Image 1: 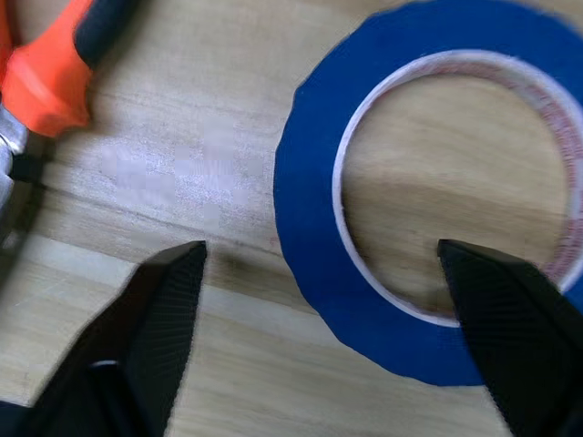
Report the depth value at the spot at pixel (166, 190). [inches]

4.4 in

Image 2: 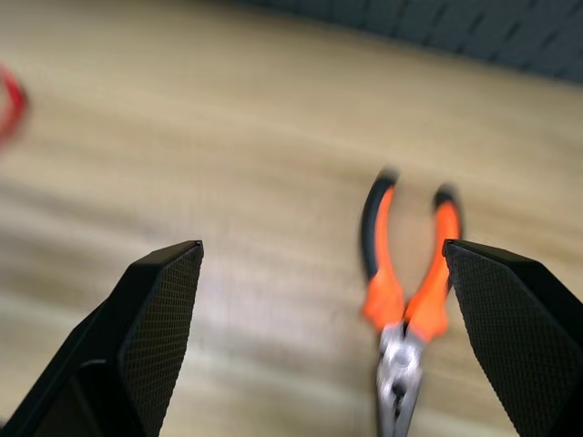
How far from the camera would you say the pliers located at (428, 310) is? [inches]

7.7 in

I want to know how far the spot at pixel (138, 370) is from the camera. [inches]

2.5 in

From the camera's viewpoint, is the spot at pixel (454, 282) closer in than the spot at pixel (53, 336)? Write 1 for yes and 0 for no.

1

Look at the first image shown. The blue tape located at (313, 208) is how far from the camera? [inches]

4.2 in

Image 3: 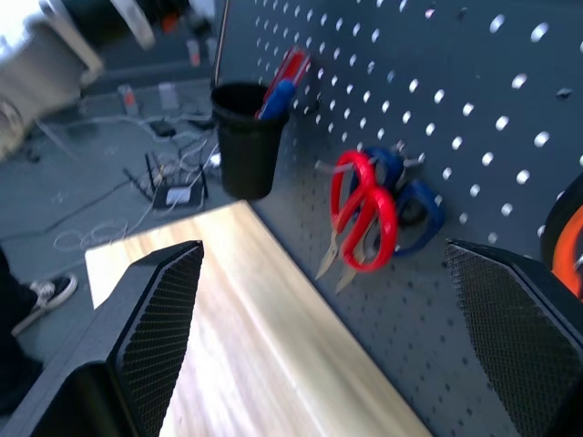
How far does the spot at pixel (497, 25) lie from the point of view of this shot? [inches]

7.3 in

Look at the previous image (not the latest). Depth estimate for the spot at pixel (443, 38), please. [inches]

10.2 in

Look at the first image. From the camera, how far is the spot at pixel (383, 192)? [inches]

4.4 in

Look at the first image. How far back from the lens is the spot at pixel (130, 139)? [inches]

4.4 in

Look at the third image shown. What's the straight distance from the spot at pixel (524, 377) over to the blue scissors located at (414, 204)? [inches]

8.1 in

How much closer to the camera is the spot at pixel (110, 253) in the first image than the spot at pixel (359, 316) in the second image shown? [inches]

3.4 in

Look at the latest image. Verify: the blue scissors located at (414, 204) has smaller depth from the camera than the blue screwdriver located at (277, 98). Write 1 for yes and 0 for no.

1

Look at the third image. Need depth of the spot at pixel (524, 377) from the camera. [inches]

2.8 in

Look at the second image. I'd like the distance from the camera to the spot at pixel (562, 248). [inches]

8.9 in

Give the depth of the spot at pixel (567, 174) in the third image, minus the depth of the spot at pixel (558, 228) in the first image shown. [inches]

2.6 in

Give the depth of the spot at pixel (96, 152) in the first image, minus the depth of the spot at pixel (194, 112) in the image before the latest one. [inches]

-5.1 in

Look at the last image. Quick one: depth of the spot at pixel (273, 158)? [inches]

14.9 in

